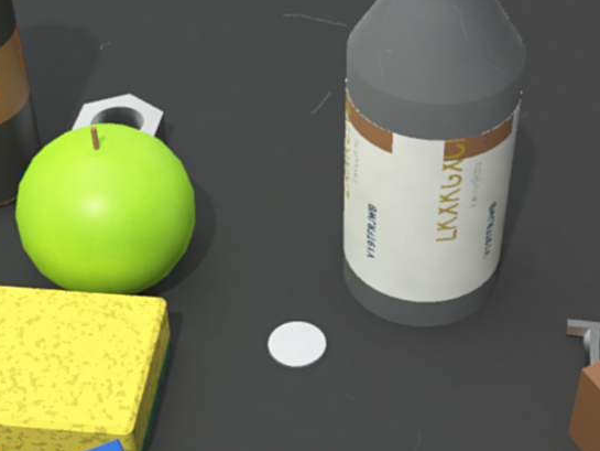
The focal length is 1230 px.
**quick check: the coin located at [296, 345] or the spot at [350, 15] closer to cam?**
The coin located at [296, 345]

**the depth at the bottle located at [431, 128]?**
About 43.5 centimetres

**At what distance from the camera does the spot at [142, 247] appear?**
About 48.4 centimetres

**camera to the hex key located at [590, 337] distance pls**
About 49.3 centimetres

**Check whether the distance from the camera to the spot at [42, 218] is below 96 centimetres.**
Yep

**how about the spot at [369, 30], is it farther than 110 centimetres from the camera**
Nope

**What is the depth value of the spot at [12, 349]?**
About 46.4 centimetres

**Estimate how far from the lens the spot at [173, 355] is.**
About 49.8 centimetres

